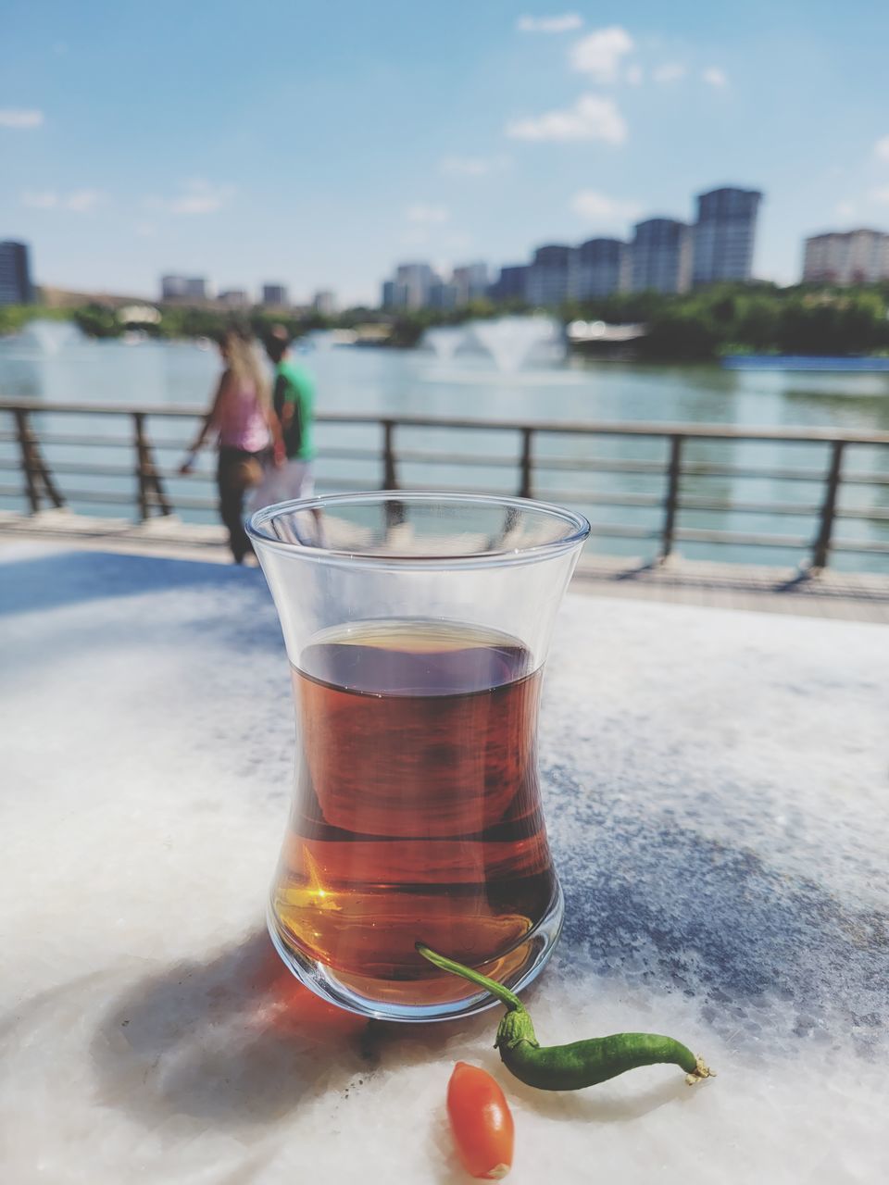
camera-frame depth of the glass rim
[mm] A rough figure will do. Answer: approx. 194 millimeters
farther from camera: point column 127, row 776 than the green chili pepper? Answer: yes
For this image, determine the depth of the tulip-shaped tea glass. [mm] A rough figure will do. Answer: approx. 203 millimeters
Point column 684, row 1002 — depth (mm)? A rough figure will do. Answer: approx. 202 millimeters
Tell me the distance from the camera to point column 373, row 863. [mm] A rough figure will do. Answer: approx. 201 millimeters
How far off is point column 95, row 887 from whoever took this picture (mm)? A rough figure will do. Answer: approx. 231 millimeters
